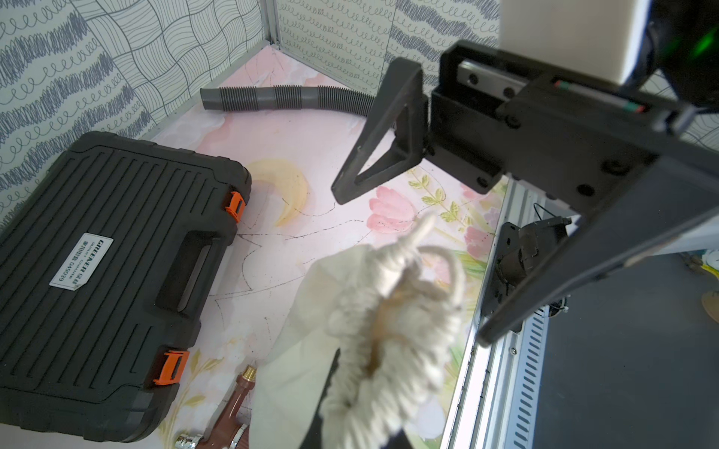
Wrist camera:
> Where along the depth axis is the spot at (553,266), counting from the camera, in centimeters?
about 8.6 centimeters
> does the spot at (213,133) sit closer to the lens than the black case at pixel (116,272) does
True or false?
false
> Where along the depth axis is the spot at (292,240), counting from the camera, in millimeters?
about 467 millimeters
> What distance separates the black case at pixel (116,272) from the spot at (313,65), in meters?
about 0.669 meters
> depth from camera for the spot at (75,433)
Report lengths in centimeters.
about 27.1 centimeters
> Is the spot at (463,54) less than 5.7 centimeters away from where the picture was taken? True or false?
false
